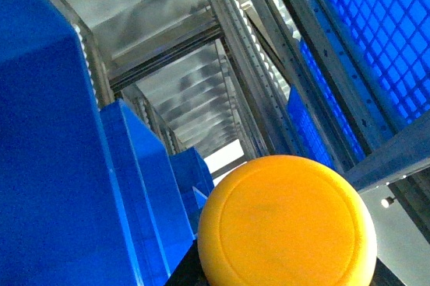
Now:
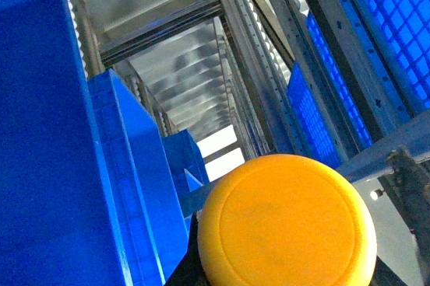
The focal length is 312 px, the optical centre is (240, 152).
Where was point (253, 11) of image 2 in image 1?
[251, 33]
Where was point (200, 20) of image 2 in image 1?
[202, 43]
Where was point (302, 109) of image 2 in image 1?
[302, 125]
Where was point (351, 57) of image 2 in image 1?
[339, 81]
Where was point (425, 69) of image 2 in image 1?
[404, 91]
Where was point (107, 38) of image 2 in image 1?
[114, 65]
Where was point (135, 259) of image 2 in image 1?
[149, 276]
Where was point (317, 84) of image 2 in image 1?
[312, 103]
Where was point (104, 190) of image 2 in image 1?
[119, 213]
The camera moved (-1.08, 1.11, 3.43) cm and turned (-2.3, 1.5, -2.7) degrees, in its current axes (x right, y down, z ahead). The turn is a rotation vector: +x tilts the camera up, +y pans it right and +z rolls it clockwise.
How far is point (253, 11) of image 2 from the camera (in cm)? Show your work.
In image 1: (251, 33)
Lens distortion: small
Without the rotation = (251, 33) rotated by (2.3, -1.5, 2.7) degrees = (249, 19)
Parallax in y = 19 - 11 = 8 px, too small to triangulate
Estimated depth ≈ 93.2 cm
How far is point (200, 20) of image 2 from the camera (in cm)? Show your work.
In image 1: (202, 43)
Lens distortion: small
Without the rotation = (202, 43) rotated by (2.3, -1.5, 2.7) degrees = (199, 26)
Parallax in y = 26 - 20 = 6 px, too small to triangulate
Estimated depth ≈ 115.0 cm
